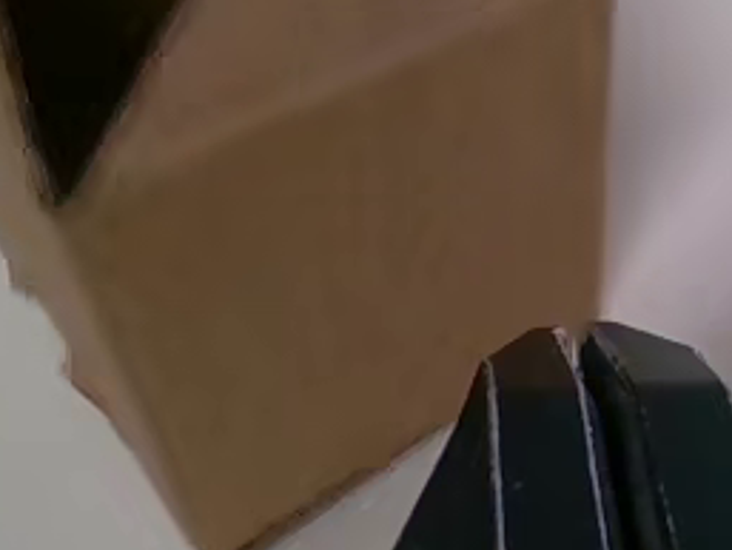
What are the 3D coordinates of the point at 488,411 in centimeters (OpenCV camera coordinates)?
(0.9, 1.0, 7.7)

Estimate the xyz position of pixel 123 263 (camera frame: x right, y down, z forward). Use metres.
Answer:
(-0.023, -0.001, 0.109)

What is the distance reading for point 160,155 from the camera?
0.356 ft

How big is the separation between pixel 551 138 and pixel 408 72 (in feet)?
0.076

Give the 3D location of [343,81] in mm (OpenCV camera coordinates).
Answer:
(-2, -19, 113)

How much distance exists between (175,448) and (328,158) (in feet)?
0.127

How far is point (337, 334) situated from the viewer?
5.17 inches

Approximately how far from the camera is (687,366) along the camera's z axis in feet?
0.266

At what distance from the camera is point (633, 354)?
0.282 ft

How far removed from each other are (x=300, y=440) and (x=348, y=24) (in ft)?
0.178

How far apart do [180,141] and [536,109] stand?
4.0 centimetres

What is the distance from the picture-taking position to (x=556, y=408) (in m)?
0.075

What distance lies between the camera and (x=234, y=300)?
11.9 centimetres

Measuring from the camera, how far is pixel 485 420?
7.5 cm

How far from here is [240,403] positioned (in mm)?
130

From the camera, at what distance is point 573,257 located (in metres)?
0.142
